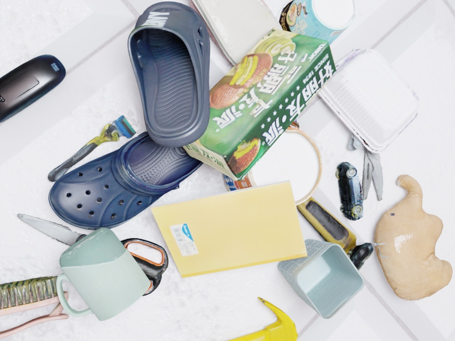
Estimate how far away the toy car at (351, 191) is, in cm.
79.3
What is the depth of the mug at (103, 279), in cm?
62.7
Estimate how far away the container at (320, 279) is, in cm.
73.5
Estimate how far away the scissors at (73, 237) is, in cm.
66.9
